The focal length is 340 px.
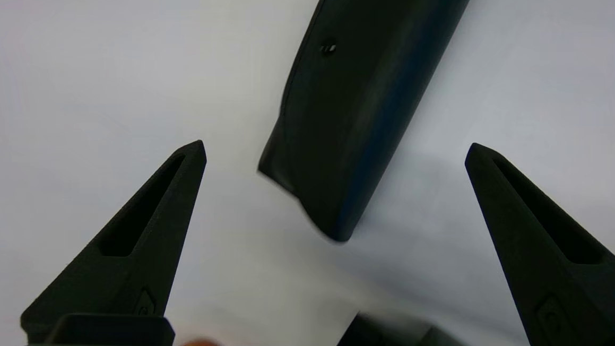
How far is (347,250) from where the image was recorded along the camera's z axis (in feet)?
0.741

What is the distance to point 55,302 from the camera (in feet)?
0.217

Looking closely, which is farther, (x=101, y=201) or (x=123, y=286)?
(x=101, y=201)

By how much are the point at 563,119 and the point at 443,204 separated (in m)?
0.080

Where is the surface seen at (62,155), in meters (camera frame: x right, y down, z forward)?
(-0.232, -0.016, 0.319)

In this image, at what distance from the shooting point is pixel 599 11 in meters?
0.189

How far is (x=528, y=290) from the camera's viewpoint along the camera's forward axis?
8.8 centimetres

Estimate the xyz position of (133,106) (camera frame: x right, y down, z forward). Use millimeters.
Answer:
(-151, -58, 294)

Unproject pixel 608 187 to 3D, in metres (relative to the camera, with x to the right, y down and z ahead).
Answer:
(0.160, 0.008, 0.183)

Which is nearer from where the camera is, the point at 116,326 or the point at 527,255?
the point at 116,326

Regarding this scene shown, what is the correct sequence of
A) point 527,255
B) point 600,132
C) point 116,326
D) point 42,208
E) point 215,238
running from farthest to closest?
1. point 42,208
2. point 215,238
3. point 600,132
4. point 527,255
5. point 116,326

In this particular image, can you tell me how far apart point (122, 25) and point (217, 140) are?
153 mm

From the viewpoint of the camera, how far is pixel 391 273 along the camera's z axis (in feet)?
0.707

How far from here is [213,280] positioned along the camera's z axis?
25.8 cm

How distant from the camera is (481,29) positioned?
208 millimetres

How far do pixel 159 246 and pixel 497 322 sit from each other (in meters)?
0.191

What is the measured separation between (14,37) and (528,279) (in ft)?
1.590

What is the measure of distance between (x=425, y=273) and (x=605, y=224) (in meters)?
0.095

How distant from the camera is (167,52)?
287 millimetres

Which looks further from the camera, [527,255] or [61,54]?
[61,54]

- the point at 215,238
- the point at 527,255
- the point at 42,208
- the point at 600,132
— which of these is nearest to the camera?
the point at 527,255

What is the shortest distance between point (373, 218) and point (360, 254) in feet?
0.083

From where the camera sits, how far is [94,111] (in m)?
0.309
